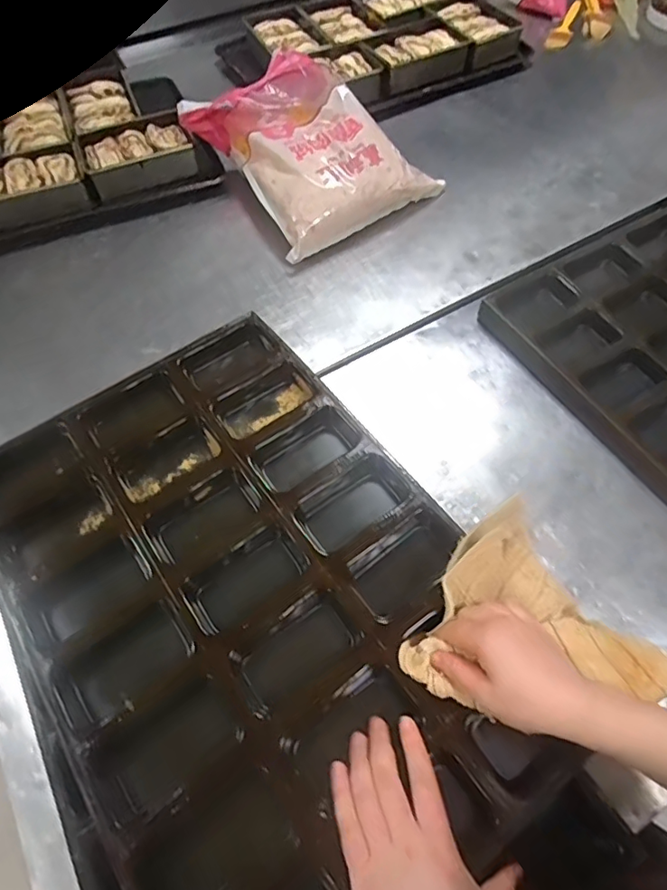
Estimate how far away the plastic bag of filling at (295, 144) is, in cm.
89.3
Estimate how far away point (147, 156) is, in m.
0.918
